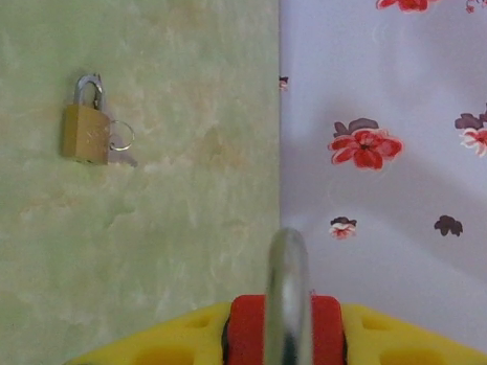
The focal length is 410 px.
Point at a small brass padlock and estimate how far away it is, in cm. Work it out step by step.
Pixel: (87, 124)
Edges: (85, 161), (89, 75)
Apparent span = sqrt((89 - 85)^2 + (161 - 75)^2) = 86 px
Physical span ≈ 4.3 cm
Distance = focal length * physical span / apparent span = 410 * 4.3 / 86 = 20.5 cm
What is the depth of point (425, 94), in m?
0.673
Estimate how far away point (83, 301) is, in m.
0.197
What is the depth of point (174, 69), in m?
0.298
